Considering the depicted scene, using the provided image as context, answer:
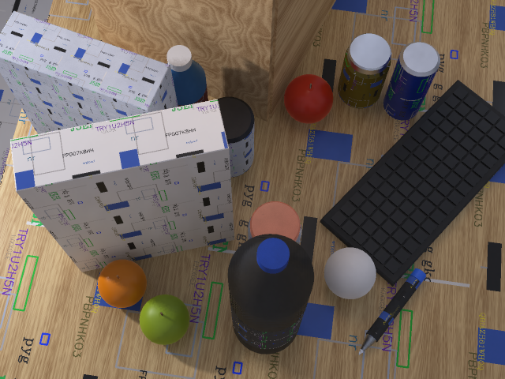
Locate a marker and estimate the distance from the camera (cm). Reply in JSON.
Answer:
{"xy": [393, 309], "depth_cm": 96.1}

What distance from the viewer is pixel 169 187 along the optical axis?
789 mm

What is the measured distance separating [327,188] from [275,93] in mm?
150

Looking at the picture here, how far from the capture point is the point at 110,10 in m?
1.004

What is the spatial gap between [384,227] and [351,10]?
1.175 ft

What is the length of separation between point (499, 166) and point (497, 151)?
0.075ft

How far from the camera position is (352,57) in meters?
0.988

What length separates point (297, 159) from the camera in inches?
41.55

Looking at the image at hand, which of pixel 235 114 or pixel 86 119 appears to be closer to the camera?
pixel 86 119

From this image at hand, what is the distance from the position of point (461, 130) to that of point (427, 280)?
224 millimetres

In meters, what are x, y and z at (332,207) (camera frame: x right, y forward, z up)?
(0.111, 1.030, -0.025)

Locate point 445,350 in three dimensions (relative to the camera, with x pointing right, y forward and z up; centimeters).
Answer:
(24.9, 96.0, -20.7)

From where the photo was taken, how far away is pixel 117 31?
1048 mm

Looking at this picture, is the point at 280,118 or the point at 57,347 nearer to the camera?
the point at 57,347

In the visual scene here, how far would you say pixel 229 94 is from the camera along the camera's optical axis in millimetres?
1056

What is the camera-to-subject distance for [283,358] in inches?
37.61

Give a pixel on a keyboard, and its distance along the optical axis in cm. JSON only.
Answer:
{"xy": [421, 182], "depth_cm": 102.8}

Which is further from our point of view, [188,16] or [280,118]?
[280,118]

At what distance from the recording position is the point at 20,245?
1.008 m
